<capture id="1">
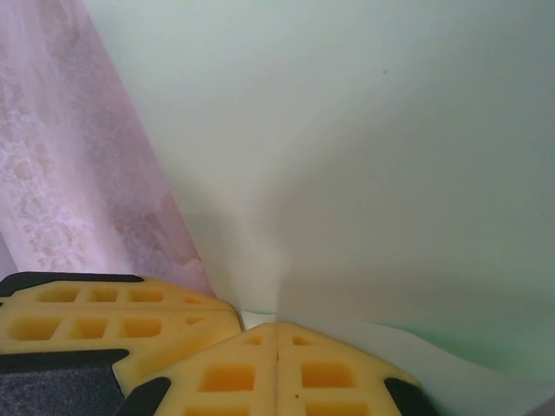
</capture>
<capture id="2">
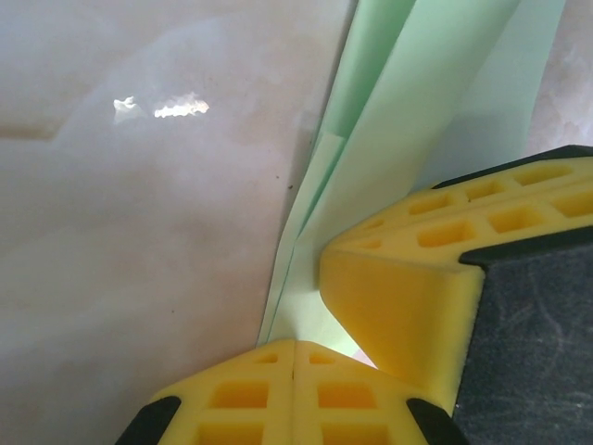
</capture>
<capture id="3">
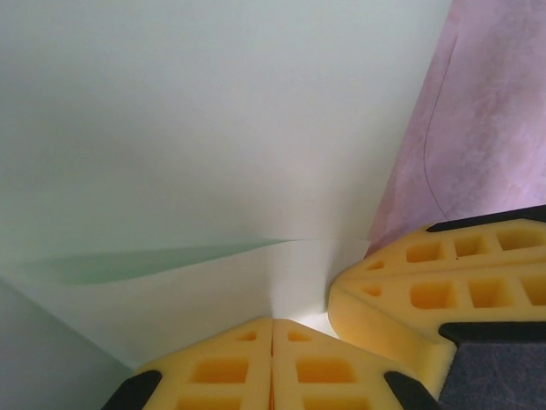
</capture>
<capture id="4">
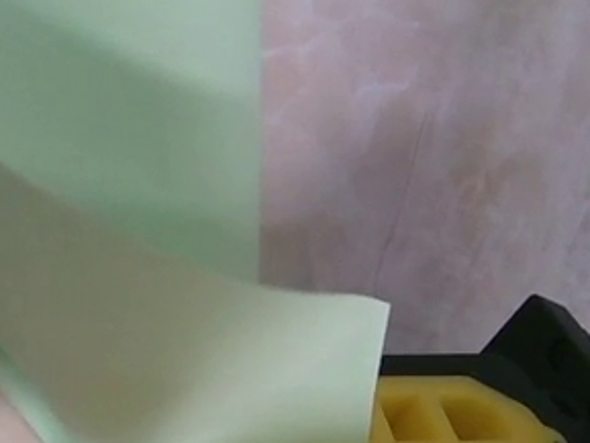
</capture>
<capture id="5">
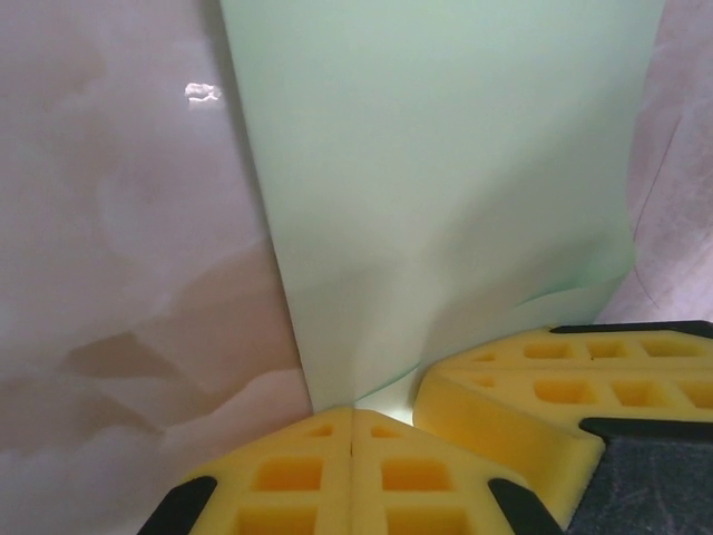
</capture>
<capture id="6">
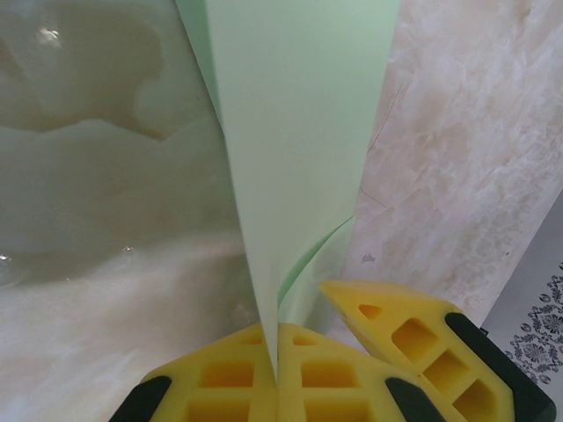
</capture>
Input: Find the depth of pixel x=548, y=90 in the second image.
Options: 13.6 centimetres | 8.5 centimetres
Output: 13.6 centimetres
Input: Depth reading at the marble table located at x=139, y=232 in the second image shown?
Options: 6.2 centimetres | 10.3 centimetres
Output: 6.2 centimetres
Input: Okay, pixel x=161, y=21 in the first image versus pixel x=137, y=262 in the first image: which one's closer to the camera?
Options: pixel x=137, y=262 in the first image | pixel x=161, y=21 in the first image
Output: pixel x=161, y=21 in the first image
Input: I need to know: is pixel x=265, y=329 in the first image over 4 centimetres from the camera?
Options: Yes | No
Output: Yes
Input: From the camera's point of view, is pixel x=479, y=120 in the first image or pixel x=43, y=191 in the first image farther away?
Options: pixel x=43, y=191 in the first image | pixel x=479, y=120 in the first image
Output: pixel x=43, y=191 in the first image
